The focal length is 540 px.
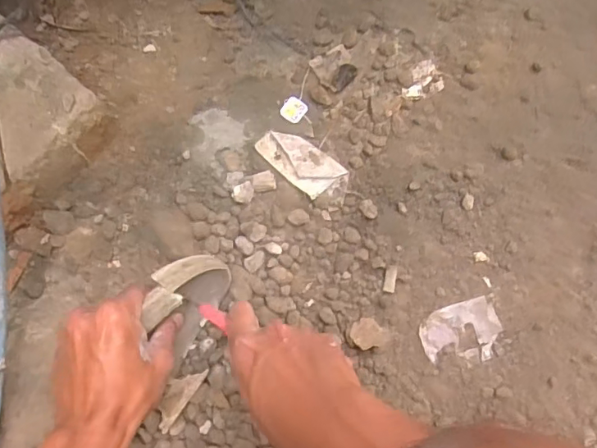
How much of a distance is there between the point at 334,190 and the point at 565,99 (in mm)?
283

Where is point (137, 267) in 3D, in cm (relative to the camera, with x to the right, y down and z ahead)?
(-16.0, 4.3, 53.5)

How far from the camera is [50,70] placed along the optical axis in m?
0.487

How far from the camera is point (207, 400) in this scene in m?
0.510

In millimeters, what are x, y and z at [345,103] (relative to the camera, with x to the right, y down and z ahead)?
(52, -131, 590)

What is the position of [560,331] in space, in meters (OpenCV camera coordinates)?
(0.259, 0.106, 0.534)

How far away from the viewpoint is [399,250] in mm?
548

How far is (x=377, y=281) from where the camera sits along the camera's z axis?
0.543 metres

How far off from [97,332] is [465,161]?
1.312ft

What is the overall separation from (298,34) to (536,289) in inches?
14.65

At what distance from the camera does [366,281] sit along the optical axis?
0.542 meters

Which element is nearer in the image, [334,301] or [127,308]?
[127,308]

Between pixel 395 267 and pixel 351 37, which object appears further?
pixel 351 37

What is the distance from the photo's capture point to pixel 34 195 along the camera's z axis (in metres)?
0.494

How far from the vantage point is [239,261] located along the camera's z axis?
0.543 meters

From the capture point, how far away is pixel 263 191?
21.79 inches

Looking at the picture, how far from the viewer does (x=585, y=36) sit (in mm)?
619

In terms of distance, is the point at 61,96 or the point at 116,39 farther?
the point at 116,39

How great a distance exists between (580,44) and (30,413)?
0.689 metres

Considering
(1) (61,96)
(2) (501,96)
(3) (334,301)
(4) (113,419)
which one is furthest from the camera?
(2) (501,96)

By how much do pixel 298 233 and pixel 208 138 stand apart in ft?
0.439

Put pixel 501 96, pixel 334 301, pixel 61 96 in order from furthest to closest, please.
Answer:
pixel 501 96 → pixel 334 301 → pixel 61 96

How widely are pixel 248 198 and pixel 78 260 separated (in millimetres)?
176
